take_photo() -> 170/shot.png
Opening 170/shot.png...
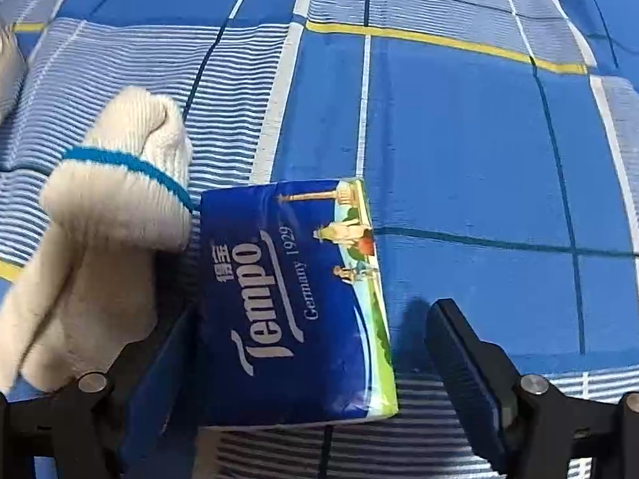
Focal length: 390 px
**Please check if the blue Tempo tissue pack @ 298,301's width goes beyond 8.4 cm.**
no

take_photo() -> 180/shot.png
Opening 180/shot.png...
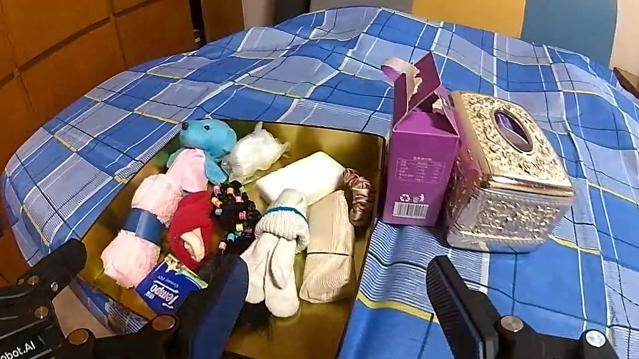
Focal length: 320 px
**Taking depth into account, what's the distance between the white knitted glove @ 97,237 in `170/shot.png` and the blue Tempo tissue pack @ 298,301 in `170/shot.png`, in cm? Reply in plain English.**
Between the white knitted glove @ 97,237 in `170/shot.png` and the blue Tempo tissue pack @ 298,301 in `170/shot.png`, the distance is 6.0 cm.

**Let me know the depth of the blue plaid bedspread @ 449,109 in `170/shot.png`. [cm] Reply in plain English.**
By my estimate, the blue plaid bedspread @ 449,109 in `170/shot.png` is 16.7 cm from the camera.

